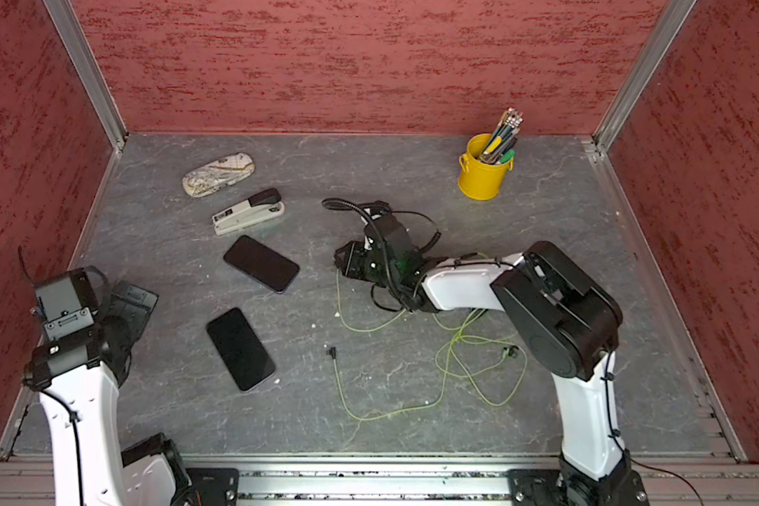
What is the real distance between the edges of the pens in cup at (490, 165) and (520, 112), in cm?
12.5
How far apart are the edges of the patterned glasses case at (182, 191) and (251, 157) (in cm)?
16.9
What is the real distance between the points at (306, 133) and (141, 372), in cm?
65.5
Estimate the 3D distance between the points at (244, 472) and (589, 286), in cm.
58.8
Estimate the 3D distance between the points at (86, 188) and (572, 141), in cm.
114.6
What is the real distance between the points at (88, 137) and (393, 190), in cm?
69.5
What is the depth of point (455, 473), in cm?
78.9
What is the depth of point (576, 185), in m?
1.159
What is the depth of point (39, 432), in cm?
81.8
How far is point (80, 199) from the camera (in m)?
1.104
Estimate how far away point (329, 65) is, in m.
1.109
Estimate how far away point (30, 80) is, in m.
0.922
